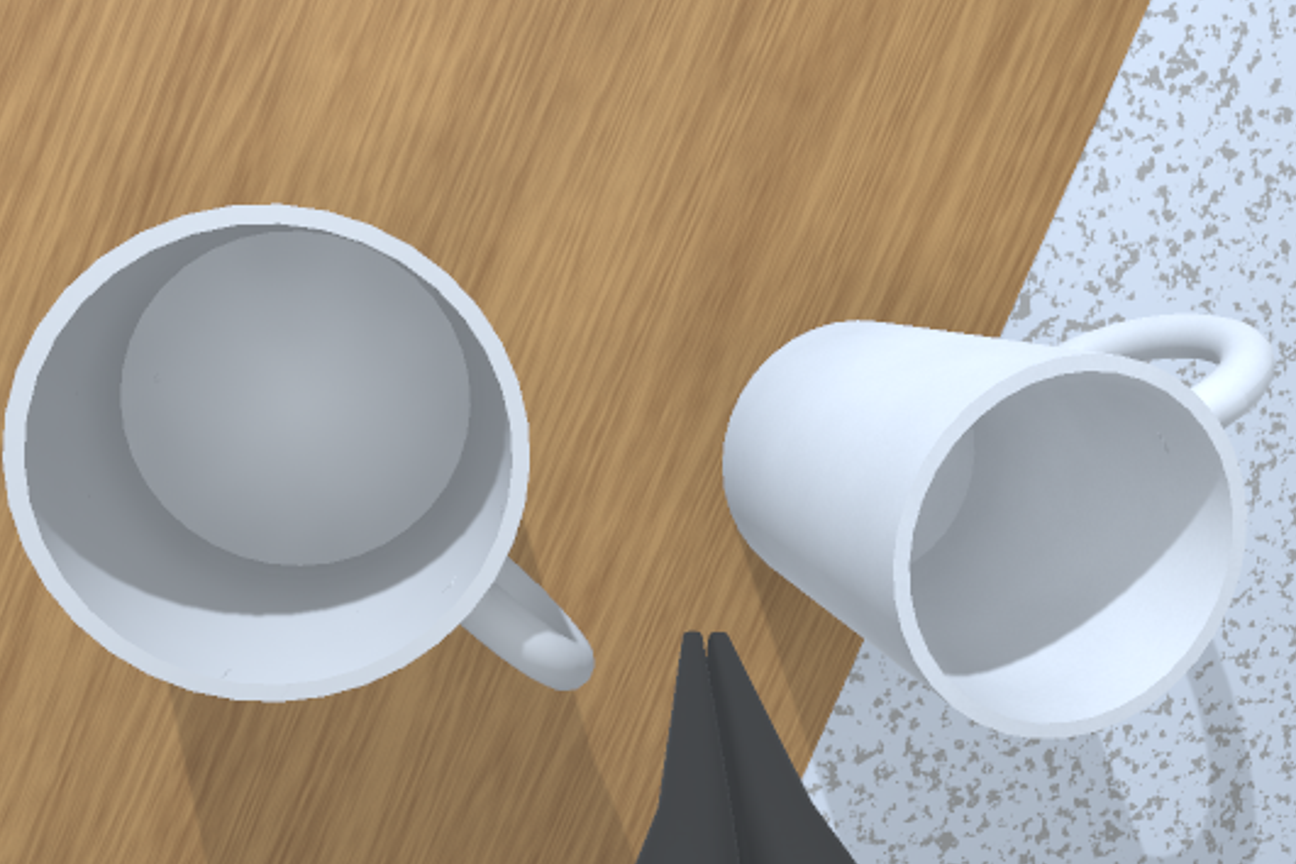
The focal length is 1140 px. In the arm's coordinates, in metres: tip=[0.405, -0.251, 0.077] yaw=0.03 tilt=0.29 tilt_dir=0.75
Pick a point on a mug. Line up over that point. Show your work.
Mug: at (277, 460)
Spot straight below the gripper: (516, 452)
Offset right in the picture ≈ -0.055 m
Offset up in the picture ≈ 0.001 m
Picture right, in the arm's axes = (cos(yaw), sin(yaw)) = (cos(0.03), sin(0.03)) = (1.000, 0.030)
Picture up, in the arm's axes = (-sin(yaw), cos(yaw)) = (-0.030, 1.000)
Move = offset right · picture right + offset up · picture up = -0.055 · (1.000, 0.030) + 0.001 · (-0.030, 1.000) = (-0.055, -0.001) m
Goal = tip + move = (0.405, -0.251) + (-0.055, -0.001) = (0.350, -0.252) m
Length of the move = √((-0.055)² + (-0.001)²) = 0.055 m
Lined up to begin with (within 0.02 m)? 0.055 ≥ 0.02, so no
